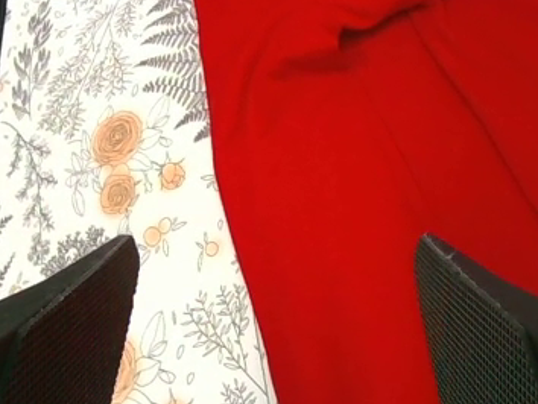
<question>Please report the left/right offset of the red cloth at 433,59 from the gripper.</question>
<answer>right: 0.083 meters</answer>
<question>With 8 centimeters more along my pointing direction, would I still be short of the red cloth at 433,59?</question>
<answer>yes</answer>
